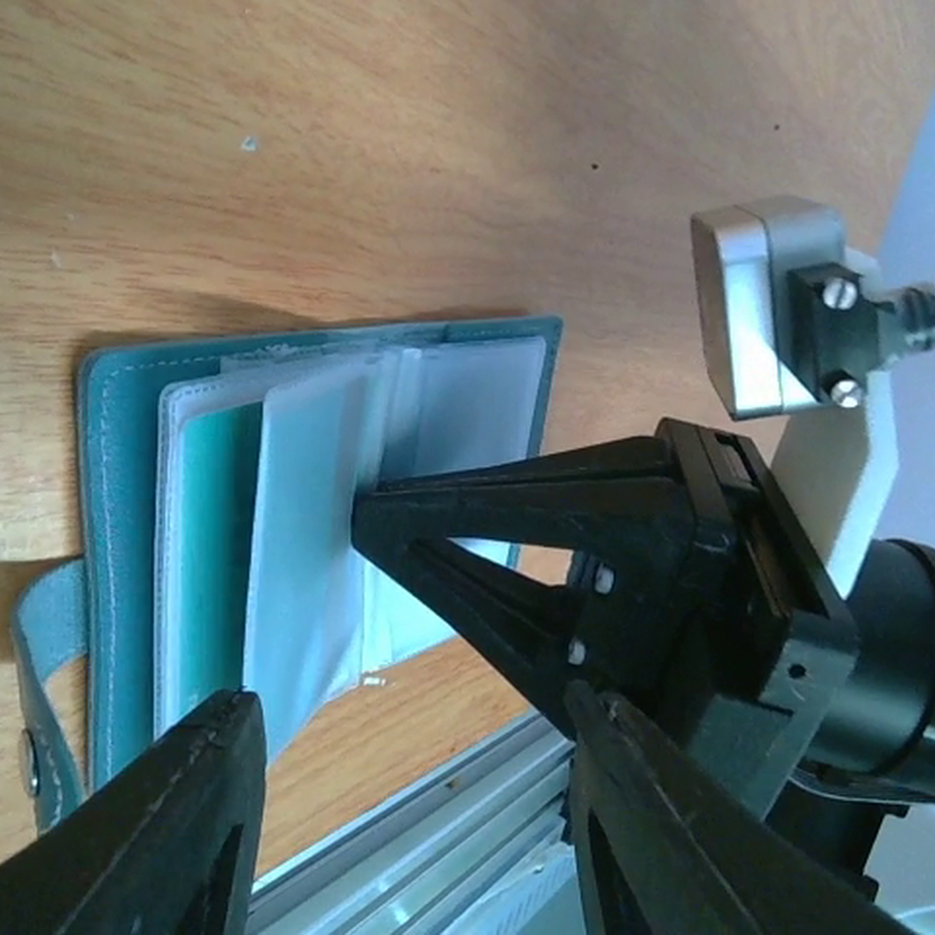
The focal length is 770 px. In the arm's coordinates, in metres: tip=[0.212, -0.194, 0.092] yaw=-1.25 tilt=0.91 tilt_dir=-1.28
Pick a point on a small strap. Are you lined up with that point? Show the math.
Small strap: pixel (49, 622)
Spot straight below the gripper: (79, 518)
Offset right in the image: about -0.009 m
Offset up in the image: about -0.019 m
Image right, in the arm's axes = (cos(yaw), sin(yaw)) = (cos(-1.25), sin(-1.25)) = (0.315, -0.949)
Image up, in the arm's axes = (-sin(yaw), cos(yaw)) = (0.949, 0.315)
Move = offset right * image right + offset up * image up = -0.009 * (0.315, -0.949) + (-0.019) * (0.949, 0.315) = (-0.021, 0.003) m
New position = tip + move = (0.212, -0.194) + (-0.021, 0.003) = (0.191, -0.191) m
Distance to move = sqrt((-0.021)^2 + 0.003^2) = 0.021 m
Lined up (within 0.02 m)? 0.021 >= 0.02, so no
